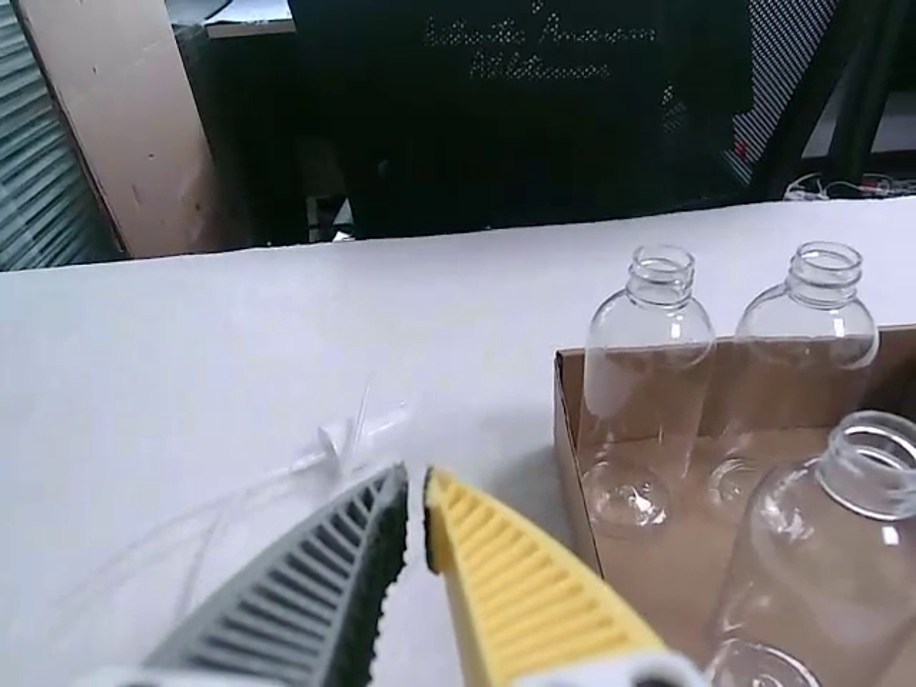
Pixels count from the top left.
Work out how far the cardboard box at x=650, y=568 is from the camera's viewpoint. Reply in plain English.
The cardboard box at x=650, y=568 appears at a camera distance of 24.6 centimeters.
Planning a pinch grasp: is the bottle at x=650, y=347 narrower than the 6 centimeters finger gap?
Yes
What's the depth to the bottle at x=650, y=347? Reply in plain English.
Looking through the camera, the bottle at x=650, y=347 is about 21.1 centimeters away.
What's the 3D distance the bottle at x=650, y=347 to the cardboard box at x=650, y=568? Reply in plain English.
The bottle at x=650, y=347 and the cardboard box at x=650, y=568 sit about 9.2 centimeters from each other.
